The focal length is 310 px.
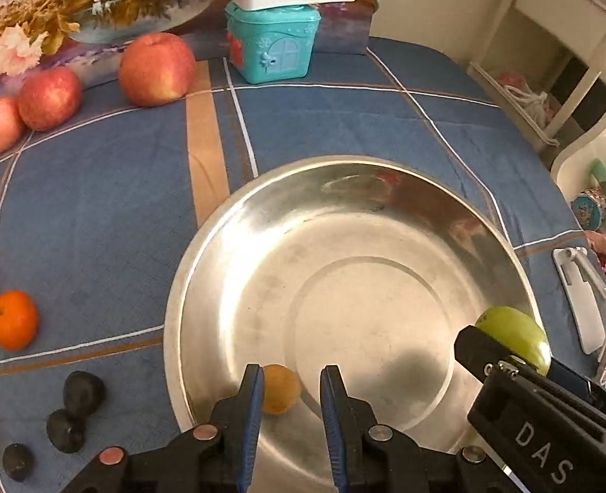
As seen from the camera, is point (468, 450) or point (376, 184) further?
point (376, 184)

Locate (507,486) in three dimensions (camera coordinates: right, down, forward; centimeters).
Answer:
(4.9, 5.2, 4.4)

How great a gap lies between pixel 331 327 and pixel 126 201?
0.165 metres

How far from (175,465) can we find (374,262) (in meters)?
0.172

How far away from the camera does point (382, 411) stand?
0.515ft

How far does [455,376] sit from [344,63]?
1.167ft

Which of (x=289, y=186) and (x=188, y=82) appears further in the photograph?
(x=188, y=82)

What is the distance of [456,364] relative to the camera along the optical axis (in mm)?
176

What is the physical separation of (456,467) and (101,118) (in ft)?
1.164

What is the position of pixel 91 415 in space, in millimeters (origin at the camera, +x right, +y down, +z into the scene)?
(-123, 93, 129)

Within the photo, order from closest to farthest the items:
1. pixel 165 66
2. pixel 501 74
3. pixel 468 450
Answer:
1. pixel 468 450
2. pixel 165 66
3. pixel 501 74

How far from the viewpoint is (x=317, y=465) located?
0.447ft

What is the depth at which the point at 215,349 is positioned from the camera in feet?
0.501

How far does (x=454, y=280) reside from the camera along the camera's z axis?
204 millimetres

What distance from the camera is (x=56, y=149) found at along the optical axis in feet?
0.718

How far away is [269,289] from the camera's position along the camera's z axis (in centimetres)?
18.2

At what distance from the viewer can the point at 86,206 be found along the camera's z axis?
191 mm

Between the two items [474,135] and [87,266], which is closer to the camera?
[87,266]

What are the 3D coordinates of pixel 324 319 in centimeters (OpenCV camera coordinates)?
(1.3, 4.3, 18.0)

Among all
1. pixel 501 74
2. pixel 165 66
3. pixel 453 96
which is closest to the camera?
pixel 165 66

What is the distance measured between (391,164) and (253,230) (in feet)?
0.347

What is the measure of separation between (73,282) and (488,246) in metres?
0.289

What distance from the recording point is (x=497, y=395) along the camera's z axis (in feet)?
0.219
